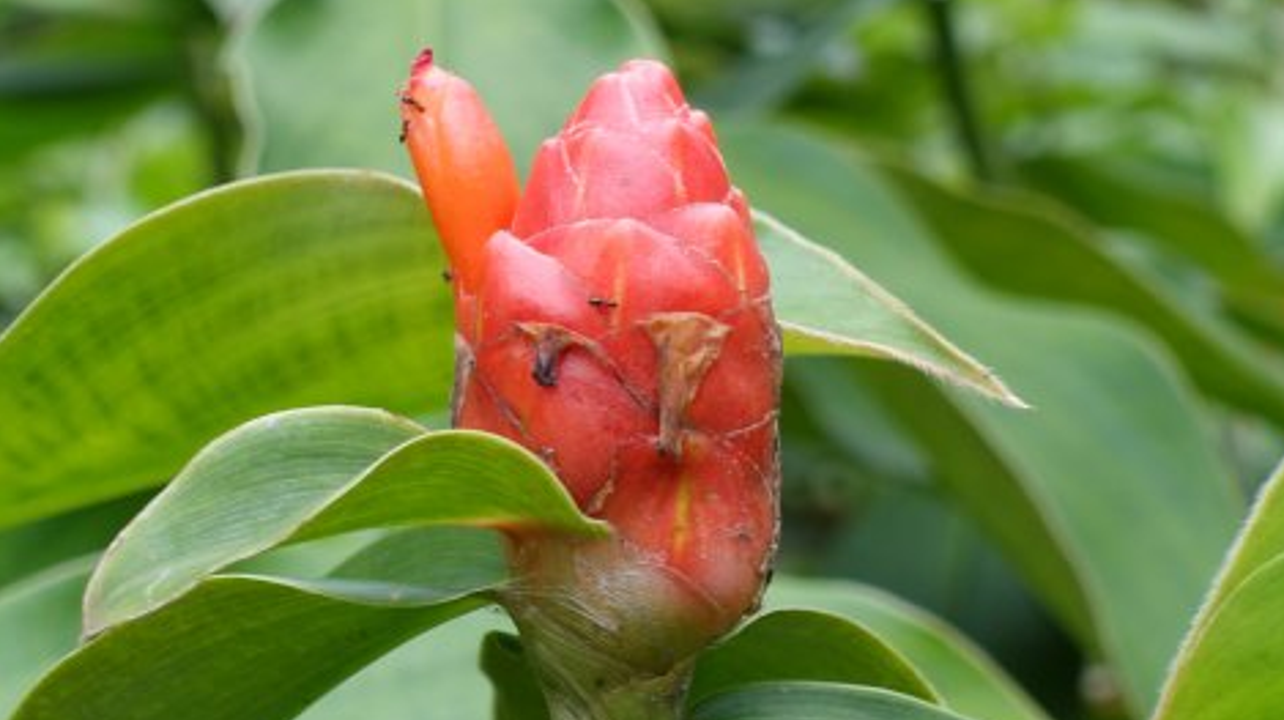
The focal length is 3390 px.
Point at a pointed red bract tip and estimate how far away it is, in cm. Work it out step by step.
Location: (458, 165)
Opposite edges: (428, 50), (477, 288)
Size in pixels = √((477 - 428)² + (288 - 50)²) = 243 px
Real size ≈ 3.7 cm
Depth = focal length · real size / size in pixels = 3390 · 3.7 / 243 = 51.6 cm
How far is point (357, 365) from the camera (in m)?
0.61
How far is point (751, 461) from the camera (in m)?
0.51
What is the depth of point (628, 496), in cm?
50.1
